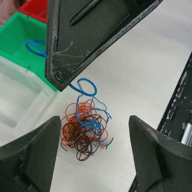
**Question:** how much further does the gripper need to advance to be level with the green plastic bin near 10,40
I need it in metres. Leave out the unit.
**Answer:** 0.294

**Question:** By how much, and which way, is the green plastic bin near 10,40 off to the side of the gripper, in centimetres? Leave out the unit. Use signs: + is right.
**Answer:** -20.7

